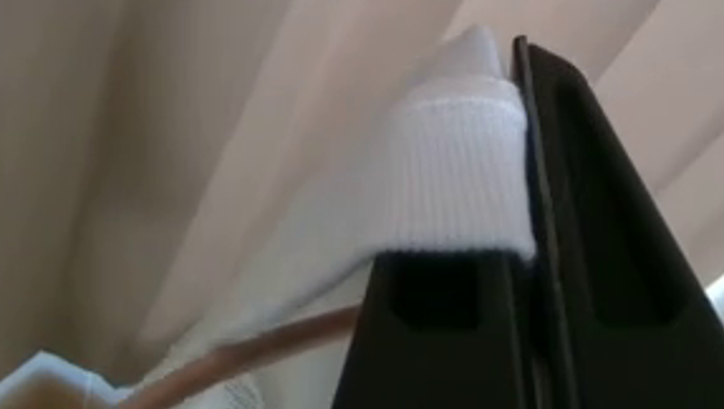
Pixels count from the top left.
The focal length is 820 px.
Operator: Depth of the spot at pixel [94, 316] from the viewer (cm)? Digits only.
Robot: 118.5
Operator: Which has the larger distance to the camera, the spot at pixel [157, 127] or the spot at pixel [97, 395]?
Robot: spot at pixel [97, 395]
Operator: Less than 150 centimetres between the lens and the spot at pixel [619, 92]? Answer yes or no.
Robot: Yes.
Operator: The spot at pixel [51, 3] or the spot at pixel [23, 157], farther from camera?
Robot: spot at pixel [23, 157]
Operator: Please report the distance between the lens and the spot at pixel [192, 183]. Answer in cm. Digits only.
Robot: 92.1
